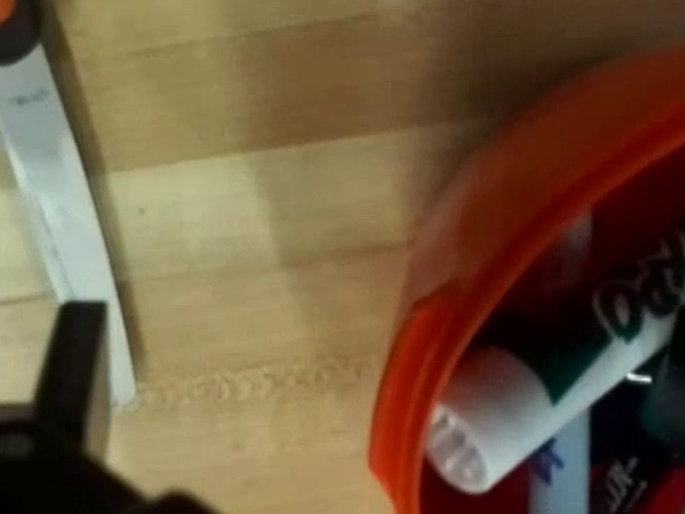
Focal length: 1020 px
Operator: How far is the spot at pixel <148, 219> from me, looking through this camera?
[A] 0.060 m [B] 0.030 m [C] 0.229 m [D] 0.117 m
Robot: C
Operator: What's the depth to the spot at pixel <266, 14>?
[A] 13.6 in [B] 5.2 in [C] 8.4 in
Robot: C
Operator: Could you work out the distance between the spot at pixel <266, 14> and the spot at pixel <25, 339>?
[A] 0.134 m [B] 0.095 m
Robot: B
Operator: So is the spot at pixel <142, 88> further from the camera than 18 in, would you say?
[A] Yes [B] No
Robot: B
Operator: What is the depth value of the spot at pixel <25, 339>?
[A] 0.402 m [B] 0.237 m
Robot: B
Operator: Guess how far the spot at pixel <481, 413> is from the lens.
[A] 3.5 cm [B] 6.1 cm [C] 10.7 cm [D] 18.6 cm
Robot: D
